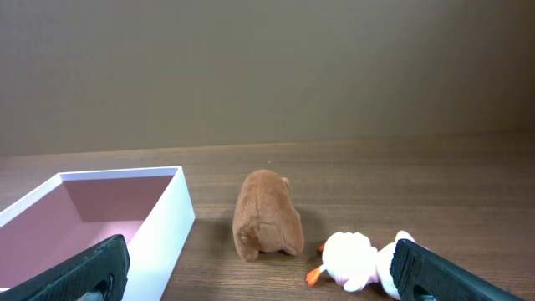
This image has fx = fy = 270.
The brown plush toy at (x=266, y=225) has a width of 3 in.
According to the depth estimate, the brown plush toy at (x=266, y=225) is 12 in from the camera.
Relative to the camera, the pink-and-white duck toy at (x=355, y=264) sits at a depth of 10 in.
